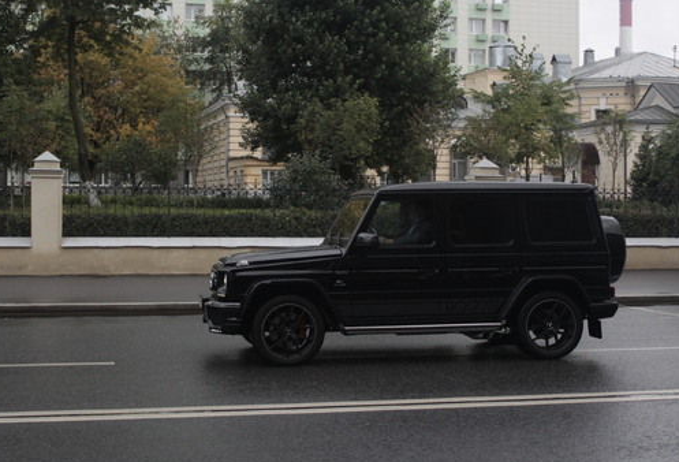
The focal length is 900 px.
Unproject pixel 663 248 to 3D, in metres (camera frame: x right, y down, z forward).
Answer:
(8.00, 0.42, 22.15)

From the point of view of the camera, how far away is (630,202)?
74.3 feet

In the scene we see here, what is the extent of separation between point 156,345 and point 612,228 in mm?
5920

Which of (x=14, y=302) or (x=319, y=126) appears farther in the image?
(x=319, y=126)

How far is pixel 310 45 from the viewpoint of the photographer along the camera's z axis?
1198 inches

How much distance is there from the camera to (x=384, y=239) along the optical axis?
387 inches

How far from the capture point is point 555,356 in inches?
402

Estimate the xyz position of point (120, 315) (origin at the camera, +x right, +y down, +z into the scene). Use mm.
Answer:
(-3556, 1365, 14765)

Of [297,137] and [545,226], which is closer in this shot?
[545,226]

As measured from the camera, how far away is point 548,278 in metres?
10.1

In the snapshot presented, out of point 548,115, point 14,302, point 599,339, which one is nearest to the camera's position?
point 599,339

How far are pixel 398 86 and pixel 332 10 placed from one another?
378 cm

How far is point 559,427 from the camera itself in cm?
709

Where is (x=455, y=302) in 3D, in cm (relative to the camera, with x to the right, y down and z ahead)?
(128, 79, 994)

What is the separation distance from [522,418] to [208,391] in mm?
2890

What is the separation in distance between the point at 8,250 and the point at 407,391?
13.3m

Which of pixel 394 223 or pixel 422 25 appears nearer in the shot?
pixel 394 223

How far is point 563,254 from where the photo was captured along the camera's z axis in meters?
10.2

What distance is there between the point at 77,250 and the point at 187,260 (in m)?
2.37

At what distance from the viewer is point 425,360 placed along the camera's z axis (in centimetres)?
1031

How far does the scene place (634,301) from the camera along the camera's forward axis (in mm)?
16644

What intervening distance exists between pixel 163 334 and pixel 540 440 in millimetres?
6948

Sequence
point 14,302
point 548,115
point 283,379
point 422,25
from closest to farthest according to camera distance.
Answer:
1. point 283,379
2. point 14,302
3. point 422,25
4. point 548,115
